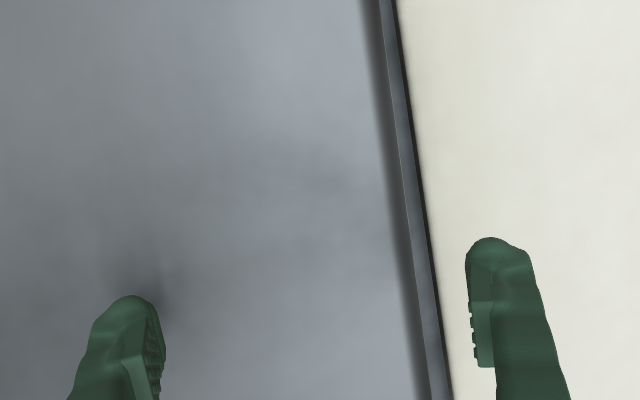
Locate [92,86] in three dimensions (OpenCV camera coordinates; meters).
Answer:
(-0.073, -0.036, 0.170)

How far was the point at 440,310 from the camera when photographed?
31.6cm

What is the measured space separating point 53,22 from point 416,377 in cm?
17.2

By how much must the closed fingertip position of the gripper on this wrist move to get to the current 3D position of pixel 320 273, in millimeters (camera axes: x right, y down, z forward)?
(2, -7, 15)

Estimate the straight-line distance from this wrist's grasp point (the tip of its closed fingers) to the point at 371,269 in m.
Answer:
0.03

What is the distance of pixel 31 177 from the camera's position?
174 mm

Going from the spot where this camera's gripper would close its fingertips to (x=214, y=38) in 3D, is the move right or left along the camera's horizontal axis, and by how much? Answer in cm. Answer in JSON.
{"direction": "left", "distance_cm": 3.2}

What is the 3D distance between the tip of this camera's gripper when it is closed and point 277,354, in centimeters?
3.2

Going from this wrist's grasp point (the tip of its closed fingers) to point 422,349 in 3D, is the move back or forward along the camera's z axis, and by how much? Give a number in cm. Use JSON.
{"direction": "forward", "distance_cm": 2.6}

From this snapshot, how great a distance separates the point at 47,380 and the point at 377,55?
16.0 cm

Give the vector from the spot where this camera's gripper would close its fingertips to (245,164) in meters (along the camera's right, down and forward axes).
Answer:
(-0.023, -0.044, 0.007)

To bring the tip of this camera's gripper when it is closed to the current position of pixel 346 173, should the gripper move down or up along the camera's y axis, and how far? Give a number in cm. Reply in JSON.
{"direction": "up", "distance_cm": 4.2}

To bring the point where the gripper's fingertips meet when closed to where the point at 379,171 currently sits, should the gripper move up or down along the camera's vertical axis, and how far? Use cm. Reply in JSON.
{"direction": "up", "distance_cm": 4.2}

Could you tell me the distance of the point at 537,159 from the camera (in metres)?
0.30

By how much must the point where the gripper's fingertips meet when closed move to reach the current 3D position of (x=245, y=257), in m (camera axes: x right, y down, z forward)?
(-0.023, -0.013, 0.012)

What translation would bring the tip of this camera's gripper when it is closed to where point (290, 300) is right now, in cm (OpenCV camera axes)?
(-0.8, 0.3, 1.6)

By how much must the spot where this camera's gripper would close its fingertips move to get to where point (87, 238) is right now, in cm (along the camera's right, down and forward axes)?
(-7.6, -2.0, 0.8)

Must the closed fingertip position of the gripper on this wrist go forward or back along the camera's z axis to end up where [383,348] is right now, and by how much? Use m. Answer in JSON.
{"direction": "forward", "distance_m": 0.021}

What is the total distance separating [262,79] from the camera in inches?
6.81

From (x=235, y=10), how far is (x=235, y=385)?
0.423ft
